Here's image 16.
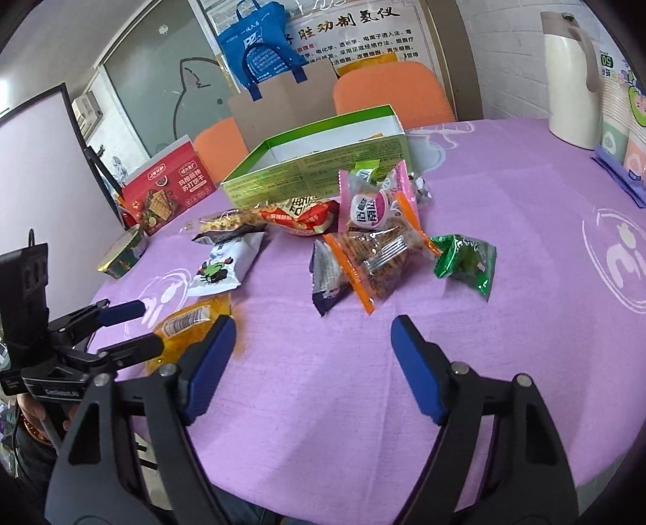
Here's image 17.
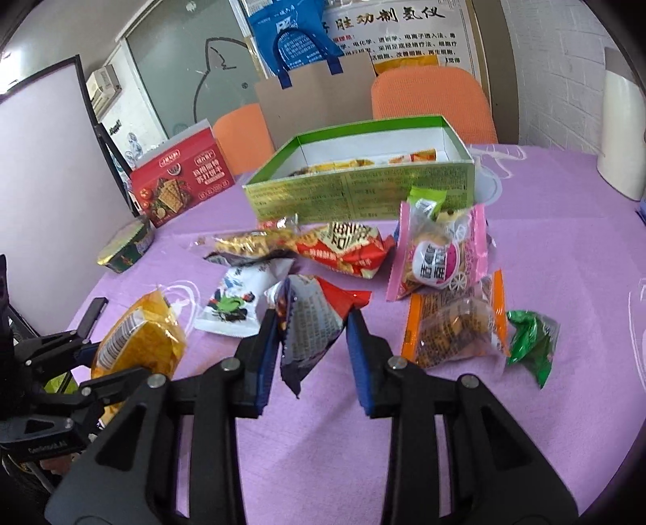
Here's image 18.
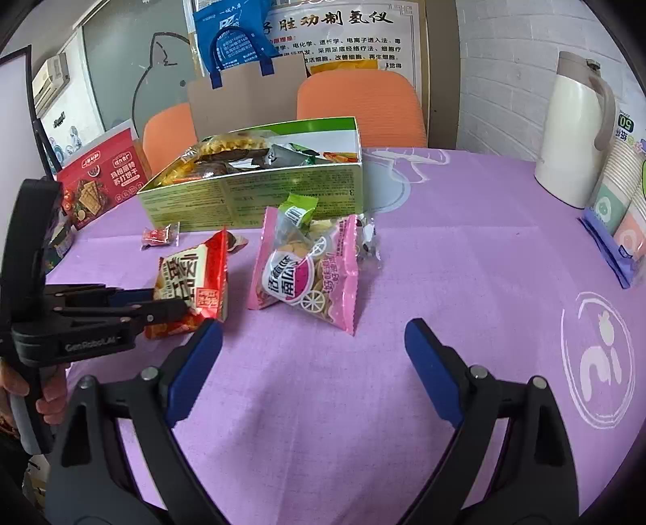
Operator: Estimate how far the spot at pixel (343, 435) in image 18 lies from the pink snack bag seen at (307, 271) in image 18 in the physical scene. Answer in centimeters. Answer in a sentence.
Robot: The vector from the pink snack bag seen at (307, 271) in image 18 to the spot at pixel (343, 435) in image 18 has a length of 10.4cm.
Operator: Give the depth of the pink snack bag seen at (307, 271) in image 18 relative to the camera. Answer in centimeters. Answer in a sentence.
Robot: The z-distance from the camera to the pink snack bag seen at (307, 271) in image 18 is 15.5cm.
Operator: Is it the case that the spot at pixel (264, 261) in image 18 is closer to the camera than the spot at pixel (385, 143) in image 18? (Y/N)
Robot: Y
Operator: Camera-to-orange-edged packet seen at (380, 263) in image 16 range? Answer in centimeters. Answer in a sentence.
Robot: The orange-edged packet seen at (380, 263) in image 16 has a depth from the camera of 17.6cm.
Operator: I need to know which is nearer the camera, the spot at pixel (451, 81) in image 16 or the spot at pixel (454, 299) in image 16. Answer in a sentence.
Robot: Out of the spot at pixel (451, 81) in image 16 and the spot at pixel (454, 299) in image 16, closest to the camera is the spot at pixel (454, 299) in image 16.
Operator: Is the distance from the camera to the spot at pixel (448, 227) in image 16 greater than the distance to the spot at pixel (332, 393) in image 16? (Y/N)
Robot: Y
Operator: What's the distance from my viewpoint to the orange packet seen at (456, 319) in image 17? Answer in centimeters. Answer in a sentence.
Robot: As far as I can tell, the orange packet seen at (456, 319) in image 17 is 12.5cm from the camera.
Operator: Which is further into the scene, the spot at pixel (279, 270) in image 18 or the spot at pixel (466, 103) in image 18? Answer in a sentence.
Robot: Of the spot at pixel (279, 270) in image 18 and the spot at pixel (466, 103) in image 18, the camera is farther from the spot at pixel (466, 103) in image 18.
